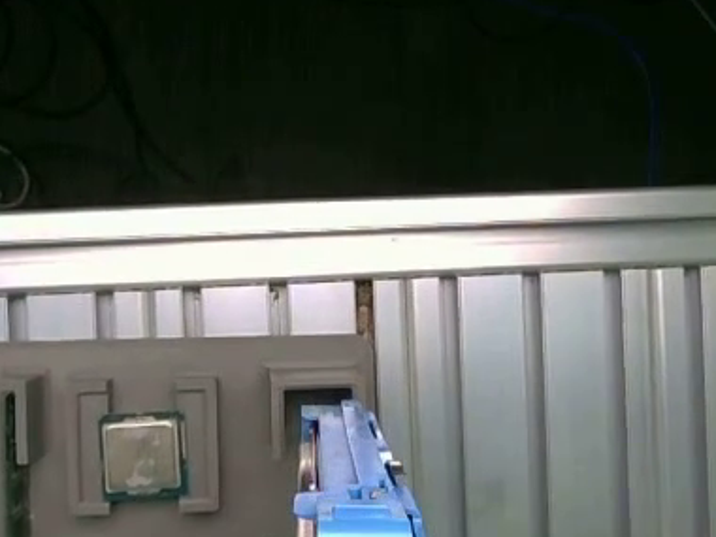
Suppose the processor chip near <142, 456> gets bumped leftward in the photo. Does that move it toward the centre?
no
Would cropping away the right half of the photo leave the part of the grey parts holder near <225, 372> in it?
yes
